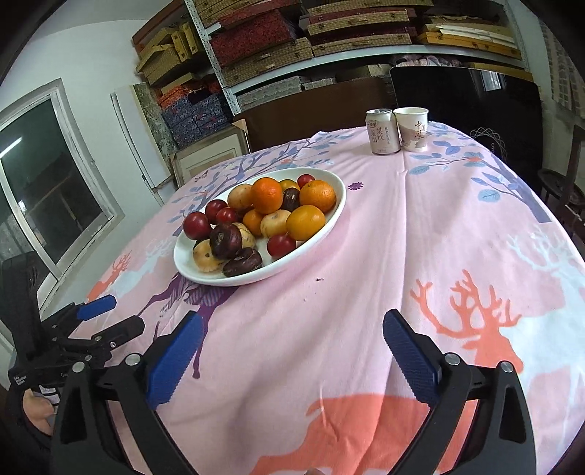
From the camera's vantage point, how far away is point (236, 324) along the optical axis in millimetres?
213

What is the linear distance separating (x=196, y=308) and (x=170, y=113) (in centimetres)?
170.5

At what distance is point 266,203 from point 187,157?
142.6cm

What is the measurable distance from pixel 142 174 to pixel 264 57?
1.088 m

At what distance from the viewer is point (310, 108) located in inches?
41.27

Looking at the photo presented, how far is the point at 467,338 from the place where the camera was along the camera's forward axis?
12.3 cm

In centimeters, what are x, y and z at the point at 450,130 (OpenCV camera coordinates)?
(39.1, -29.6, 40.2)

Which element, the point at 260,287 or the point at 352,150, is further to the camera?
the point at 352,150

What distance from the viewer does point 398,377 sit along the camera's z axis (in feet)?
0.407

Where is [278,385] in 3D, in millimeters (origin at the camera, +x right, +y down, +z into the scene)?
(-12, 104, 149)

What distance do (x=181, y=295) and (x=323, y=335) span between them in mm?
202

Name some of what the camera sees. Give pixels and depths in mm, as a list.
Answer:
- can [381,131]: 373 mm

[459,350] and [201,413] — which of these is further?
[201,413]

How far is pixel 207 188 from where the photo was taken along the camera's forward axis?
58.1 cm

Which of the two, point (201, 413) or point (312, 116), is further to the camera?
point (312, 116)

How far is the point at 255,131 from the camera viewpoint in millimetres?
1200

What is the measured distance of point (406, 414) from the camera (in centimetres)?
10.2

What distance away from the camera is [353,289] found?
0.646ft
